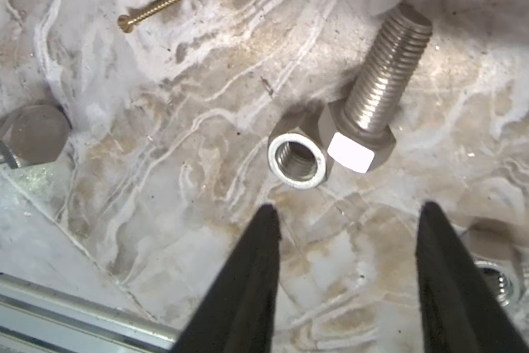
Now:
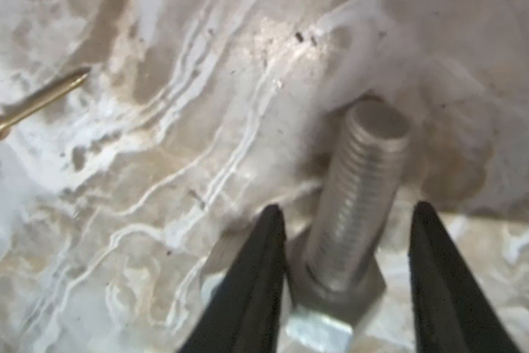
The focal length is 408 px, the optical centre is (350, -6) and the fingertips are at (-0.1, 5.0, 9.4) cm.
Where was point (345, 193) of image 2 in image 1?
[384, 60]
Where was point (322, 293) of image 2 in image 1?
[355, 129]
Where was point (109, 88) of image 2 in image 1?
out of view
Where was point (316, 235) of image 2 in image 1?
[355, 93]
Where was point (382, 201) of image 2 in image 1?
[409, 70]
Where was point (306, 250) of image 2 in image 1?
[345, 104]
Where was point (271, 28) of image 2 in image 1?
out of view
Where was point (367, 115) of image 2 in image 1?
[403, 12]
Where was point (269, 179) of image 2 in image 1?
[325, 70]
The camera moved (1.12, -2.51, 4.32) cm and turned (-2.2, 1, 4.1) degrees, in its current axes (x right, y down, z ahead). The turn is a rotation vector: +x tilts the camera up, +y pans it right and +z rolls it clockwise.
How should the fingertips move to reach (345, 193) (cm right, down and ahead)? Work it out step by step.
Same point in image 1: (384, 60)
Lens distortion: small
Corrected for the turn = (384, 60) rotated by (2.2, -1, -4.1) degrees = (381, 42)
Shift in y = 42 - 193 = -151 px
Pixels from centre = 42 - (-6) = 48 px
Depth = (focal length × move down - pixels from centre × move ahead) / shift = (408 × (-2.51) - 48 × 4.32) / (-151) = (-1024.08 - 207.36) / (-151) = -1231.44 / (-151) = 8.2 cm
Right of the camera ≈ -0.1 cm
Down from the camera ≈ 3.7 cm
Offset = (right, down, depth) - fingertips = (-0.1, 3.7, 8.2) - (-0.1, 5.0, 9.4) = (0.0, -1.3, -1.2) cm
Between the fingers? maybe
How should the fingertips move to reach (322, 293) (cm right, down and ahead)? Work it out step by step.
Same point in image 1: (355, 129)
Lens distortion: small
Corrected for the turn = (355, 129) rotated by (2.2, -1, -4.1) degrees = (357, 111)
Shift in y = 111 - 293 = -182 px
Pixels from centre = 111 - (-6) = 117 px
Depth = (focal length × move down - pixels from centre × move ahead) / shift = (408 × (-2.51) - 117 × 4.32) / (-182) = (-1024.08 - 505.44) / (-182) = -1529.52 / (-182) = 8.4 cm
Right of the camera ≈ -0.6 cm
Down from the camera ≈ 5.7 cm
Offset = (right, down, depth) - fingertips = (-0.6, 5.7, 8.4) - (-0.1, 5.0, 9.4) = (-0.5, 0.7, -1.0) cm
Between the fingers? yes
